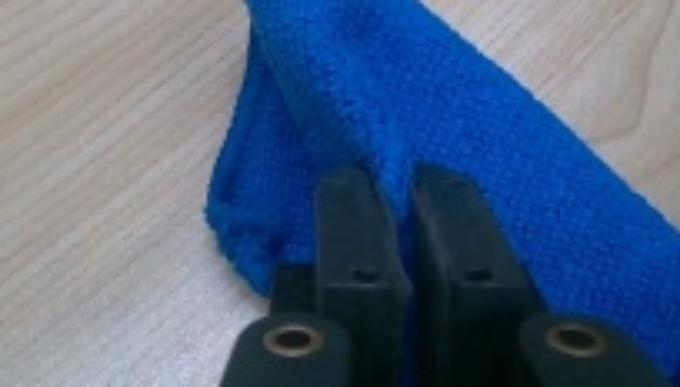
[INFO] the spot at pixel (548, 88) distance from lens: 14.8 cm.
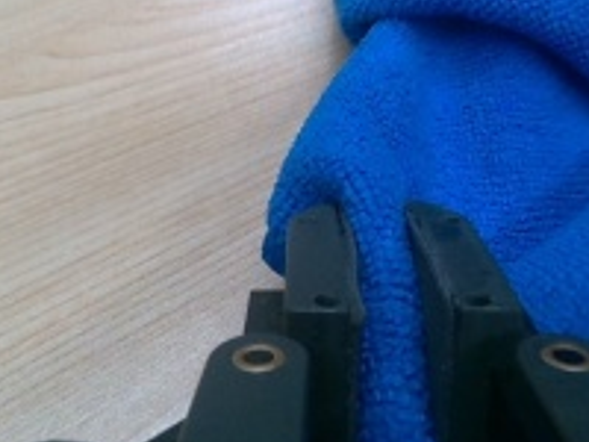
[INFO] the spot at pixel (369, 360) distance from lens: 8.8 cm.
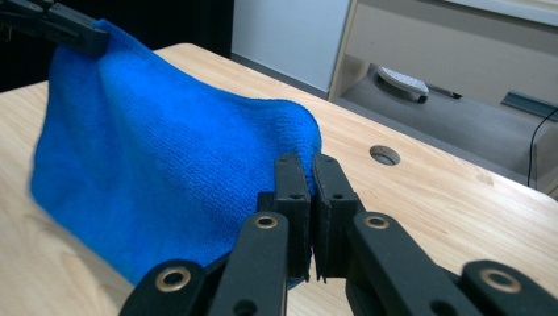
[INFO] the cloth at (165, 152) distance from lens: 16.6 cm.
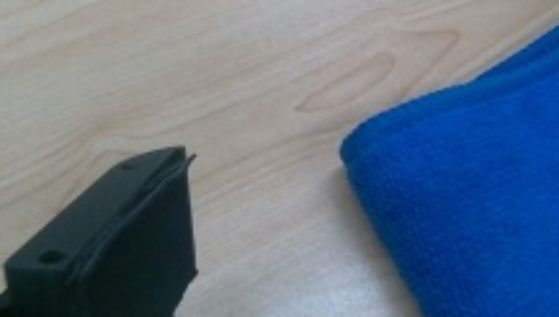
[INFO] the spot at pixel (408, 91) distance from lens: 16.9 cm.
